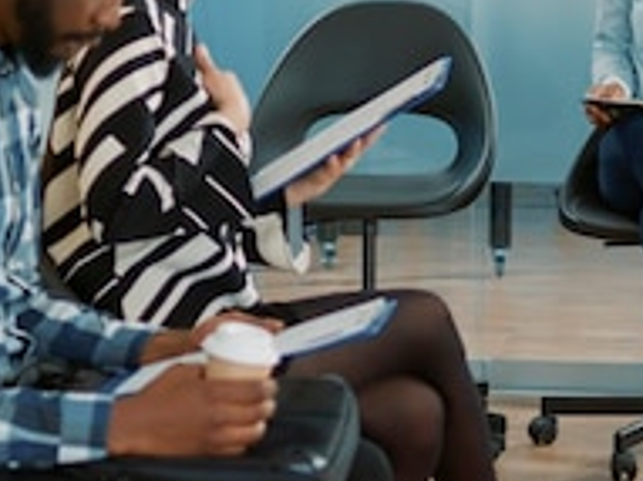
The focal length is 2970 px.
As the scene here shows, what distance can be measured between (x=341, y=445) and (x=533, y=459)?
9.24 ft

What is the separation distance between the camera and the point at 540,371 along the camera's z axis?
6.52m

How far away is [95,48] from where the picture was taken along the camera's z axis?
378cm

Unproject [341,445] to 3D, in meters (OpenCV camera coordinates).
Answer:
(0.02, 0.22, 3.21)

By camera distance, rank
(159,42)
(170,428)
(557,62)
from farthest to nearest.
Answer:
(557,62), (159,42), (170,428)

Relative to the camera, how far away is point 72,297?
151 inches

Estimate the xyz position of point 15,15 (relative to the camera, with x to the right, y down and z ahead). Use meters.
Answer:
(-0.33, -0.24, 3.16)

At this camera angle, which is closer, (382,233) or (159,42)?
(159,42)

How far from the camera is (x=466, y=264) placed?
21.7ft

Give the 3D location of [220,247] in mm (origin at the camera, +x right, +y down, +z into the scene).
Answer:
(-130, 9, 3823)

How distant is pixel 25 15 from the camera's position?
3161 mm

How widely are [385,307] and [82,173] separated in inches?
20.9

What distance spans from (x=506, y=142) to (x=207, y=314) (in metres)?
2.83

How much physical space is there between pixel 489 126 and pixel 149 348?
2531 mm

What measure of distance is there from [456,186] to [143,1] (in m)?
2.19

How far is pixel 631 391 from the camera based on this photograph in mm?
6466

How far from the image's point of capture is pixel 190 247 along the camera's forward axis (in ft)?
12.5

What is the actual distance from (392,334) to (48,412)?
2.66ft

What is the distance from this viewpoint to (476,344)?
656 cm

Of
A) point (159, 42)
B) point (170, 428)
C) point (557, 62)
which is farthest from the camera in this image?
point (557, 62)

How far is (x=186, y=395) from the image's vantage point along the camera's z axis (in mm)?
3071
